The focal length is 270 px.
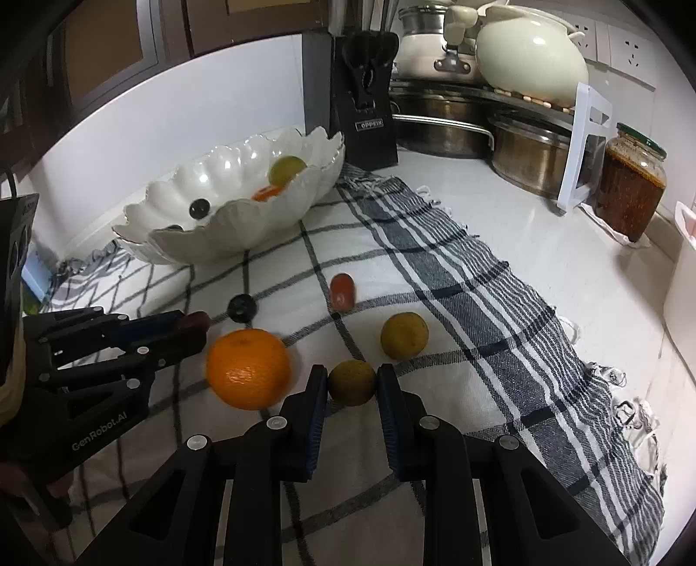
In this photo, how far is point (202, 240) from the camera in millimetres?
178

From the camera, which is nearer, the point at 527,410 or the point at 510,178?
the point at 527,410

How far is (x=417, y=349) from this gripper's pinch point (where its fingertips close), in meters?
0.04

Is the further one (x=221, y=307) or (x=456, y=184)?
(x=456, y=184)

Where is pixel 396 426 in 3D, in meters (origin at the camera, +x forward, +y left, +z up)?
(0.078, -0.014, -0.040)

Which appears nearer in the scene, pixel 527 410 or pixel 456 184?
pixel 527 410

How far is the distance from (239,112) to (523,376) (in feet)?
1.70

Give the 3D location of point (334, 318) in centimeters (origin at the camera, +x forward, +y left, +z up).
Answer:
(17.4, 1.2, -1.3)

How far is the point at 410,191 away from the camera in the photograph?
0.920 feet

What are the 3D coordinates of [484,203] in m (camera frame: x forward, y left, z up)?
(0.266, -0.151, 0.110)

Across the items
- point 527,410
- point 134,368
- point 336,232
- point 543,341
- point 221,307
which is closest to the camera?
point 134,368

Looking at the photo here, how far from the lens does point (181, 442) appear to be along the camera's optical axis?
0.395 feet

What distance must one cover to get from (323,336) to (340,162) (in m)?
0.16

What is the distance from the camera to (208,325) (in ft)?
0.53

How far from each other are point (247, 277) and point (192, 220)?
169 millimetres

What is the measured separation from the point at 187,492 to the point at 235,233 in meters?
0.18

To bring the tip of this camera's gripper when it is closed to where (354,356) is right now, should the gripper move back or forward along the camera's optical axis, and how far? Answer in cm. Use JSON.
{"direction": "forward", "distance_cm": 2.5}

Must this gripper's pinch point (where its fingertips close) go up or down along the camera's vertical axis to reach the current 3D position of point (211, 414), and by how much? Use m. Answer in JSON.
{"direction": "down", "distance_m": 0.032}

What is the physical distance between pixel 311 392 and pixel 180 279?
0.21m

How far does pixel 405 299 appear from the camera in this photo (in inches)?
7.07

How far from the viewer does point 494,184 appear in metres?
0.30

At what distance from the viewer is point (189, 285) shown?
21.7 cm

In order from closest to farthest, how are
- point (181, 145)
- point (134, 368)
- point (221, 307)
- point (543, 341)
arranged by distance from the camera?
point (134, 368) < point (543, 341) < point (221, 307) < point (181, 145)

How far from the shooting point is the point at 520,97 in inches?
7.84

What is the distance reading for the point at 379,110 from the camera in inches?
11.61

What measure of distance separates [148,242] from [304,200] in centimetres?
13.5

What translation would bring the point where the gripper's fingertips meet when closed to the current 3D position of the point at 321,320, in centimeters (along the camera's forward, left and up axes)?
(4.6, 2.1, 2.3)
